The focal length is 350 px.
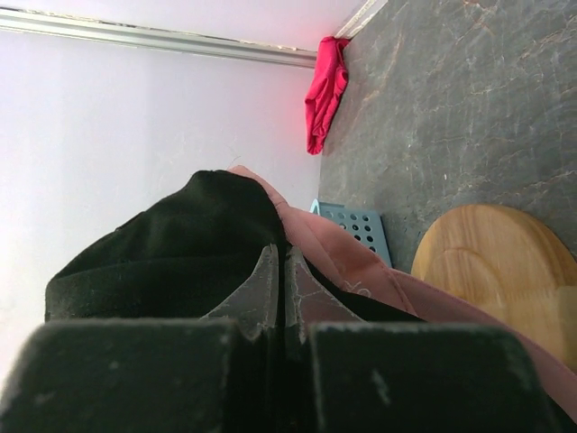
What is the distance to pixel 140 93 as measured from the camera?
0.756m

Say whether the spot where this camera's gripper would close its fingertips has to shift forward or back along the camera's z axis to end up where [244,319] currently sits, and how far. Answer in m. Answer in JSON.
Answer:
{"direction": "back", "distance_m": 0.074}

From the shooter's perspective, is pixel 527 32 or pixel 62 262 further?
pixel 62 262

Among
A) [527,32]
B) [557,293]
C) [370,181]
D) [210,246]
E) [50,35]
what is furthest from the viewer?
[50,35]

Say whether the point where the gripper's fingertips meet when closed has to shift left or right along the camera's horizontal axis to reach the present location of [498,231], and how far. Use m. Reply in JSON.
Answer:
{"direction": "right", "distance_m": 0.132}

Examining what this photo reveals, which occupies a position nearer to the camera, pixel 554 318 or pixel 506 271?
pixel 554 318

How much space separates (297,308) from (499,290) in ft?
0.591

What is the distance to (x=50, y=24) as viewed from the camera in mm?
691

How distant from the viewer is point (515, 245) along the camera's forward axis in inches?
7.99

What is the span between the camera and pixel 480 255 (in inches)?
9.06

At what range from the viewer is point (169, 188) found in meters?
0.796

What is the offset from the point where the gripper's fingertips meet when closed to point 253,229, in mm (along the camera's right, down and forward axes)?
(-14, -11, 9)

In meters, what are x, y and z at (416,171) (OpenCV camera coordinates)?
(0.132, -0.047, 0.361)

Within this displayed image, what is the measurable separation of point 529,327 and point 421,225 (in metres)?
0.162

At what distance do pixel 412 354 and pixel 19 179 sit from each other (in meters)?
0.914

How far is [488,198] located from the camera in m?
0.257

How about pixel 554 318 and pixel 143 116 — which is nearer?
pixel 554 318

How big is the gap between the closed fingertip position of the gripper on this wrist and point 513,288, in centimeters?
14.4

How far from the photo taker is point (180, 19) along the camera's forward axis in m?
0.668

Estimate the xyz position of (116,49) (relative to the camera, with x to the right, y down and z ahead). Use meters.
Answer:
(-0.362, -0.356, 0.736)

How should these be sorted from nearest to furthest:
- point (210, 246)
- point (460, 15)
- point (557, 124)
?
point (210, 246) → point (557, 124) → point (460, 15)

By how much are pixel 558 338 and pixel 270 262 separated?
16.2cm

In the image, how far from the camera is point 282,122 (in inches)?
32.35

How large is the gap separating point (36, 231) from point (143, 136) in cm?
30.8

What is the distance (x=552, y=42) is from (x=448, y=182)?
0.403 ft

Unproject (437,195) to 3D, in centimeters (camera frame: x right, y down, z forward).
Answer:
(13.6, -2.0, 32.0)

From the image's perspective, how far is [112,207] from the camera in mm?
778
